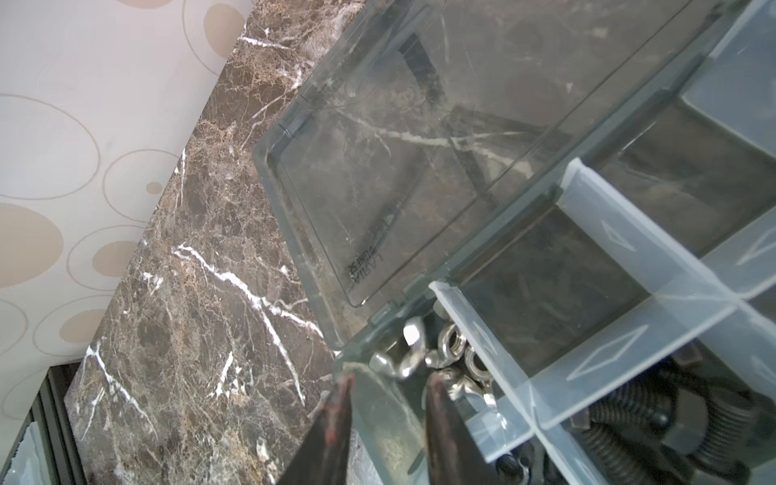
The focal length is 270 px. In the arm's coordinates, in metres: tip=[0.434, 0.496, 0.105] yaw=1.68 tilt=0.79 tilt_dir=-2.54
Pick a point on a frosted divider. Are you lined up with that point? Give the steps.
Frosted divider: at (608, 235)
Going straight down, the gripper lands at: (439, 360)
Gap right in the image ≈ 0.083 m
Gap up in the image ≈ 0.058 m
Image right, in the arm's axes = (cos(yaw), sin(yaw)) = (cos(1.68), sin(1.68)) = (-0.109, 0.994)
Image up, in the arm's axes = (-sin(yaw), cos(yaw)) = (-0.994, -0.109)
Move = gap right × image right + gap up × image up = 0.083 × (-0.109, 0.994) + 0.058 × (-0.994, -0.109) = (-0.067, 0.076) m
Goal = tip + move = (0.434, 0.496) + (-0.067, 0.076) = (0.367, 0.572) m
Distance to move = √((-0.067)² + 0.076²) = 0.101 m
Lined up (within 0.02 m)? 0.101 ≥ 0.02, so no
